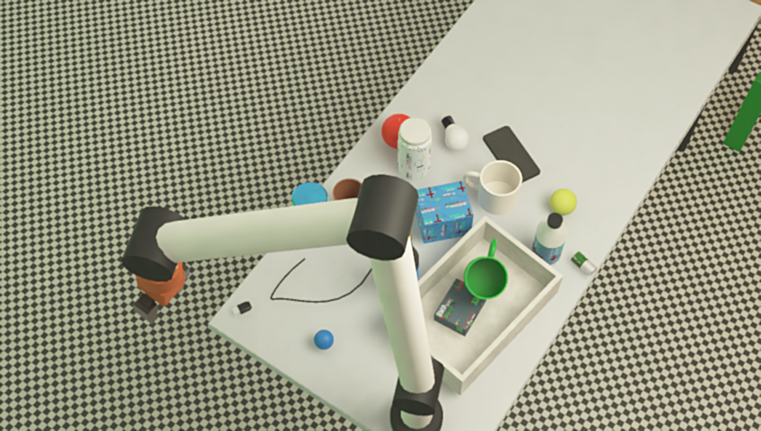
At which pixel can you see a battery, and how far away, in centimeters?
(583, 263), 209.5 centimeters

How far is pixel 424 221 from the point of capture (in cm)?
208.3

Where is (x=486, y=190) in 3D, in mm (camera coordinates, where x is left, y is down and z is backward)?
(-218, -51, -2120)

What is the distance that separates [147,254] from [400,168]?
0.86 metres

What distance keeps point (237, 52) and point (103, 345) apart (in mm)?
1108

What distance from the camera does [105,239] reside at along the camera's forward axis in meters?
3.14

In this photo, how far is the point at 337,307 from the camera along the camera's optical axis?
2.08 metres

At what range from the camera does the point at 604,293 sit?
3039 millimetres

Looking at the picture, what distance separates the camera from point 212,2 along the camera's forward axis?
360.9cm

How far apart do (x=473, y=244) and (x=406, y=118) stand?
0.32 metres

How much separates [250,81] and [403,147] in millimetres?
1424

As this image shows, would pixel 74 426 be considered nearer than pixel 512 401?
No

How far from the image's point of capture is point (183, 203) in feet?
10.51

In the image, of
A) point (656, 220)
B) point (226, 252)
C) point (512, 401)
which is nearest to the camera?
point (226, 252)

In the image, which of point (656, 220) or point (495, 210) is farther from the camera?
point (656, 220)

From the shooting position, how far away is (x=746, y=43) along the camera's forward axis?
3.30 metres

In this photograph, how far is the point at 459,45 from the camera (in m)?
2.41

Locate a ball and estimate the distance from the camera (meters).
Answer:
[323, 339], 2.003 meters

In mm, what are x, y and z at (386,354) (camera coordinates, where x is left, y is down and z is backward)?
(-11, 272, -2028)
